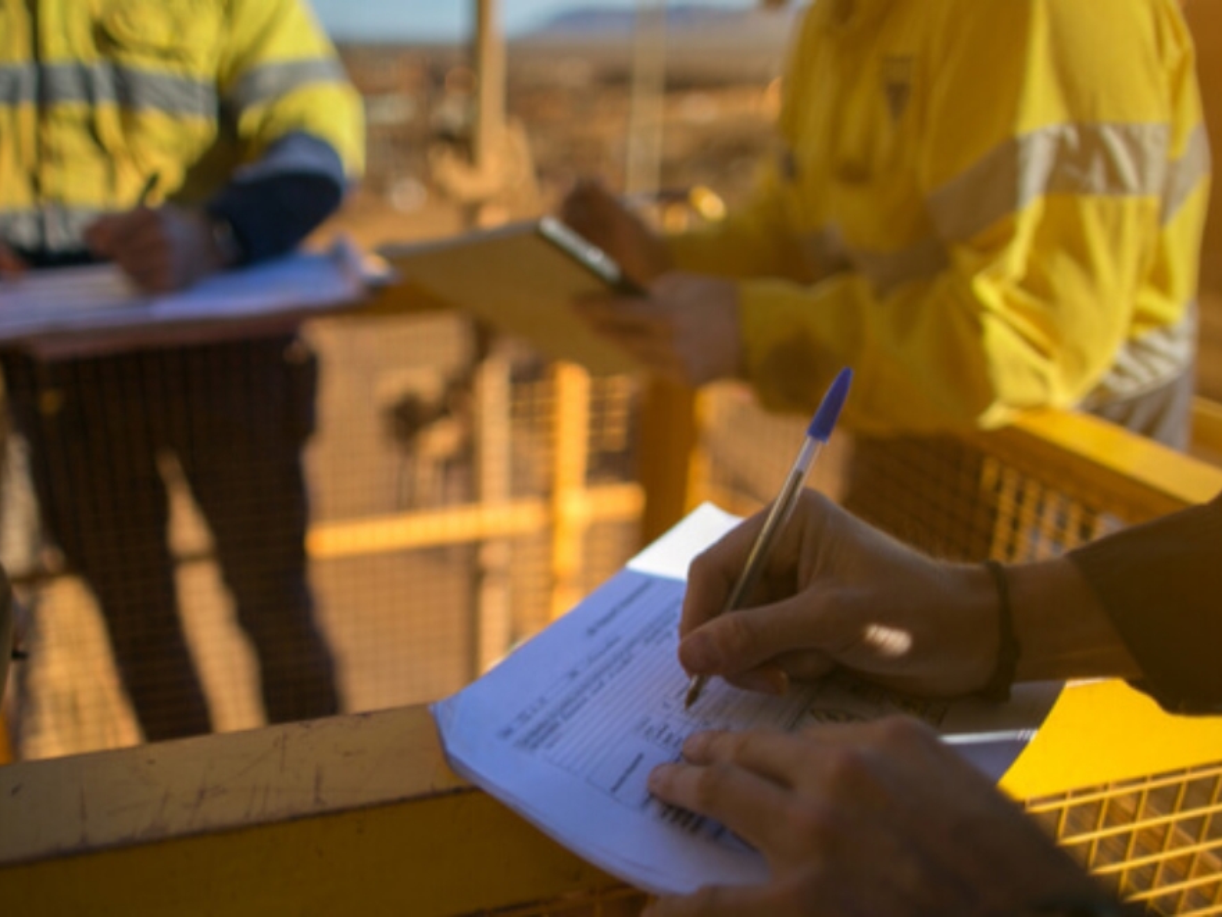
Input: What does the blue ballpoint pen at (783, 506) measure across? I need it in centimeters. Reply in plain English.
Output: 0.8 cm wide.
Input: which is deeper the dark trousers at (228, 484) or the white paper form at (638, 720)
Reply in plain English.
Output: The dark trousers is the farther one.
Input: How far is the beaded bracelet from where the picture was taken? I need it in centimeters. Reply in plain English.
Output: 53.0 cm, roughly.
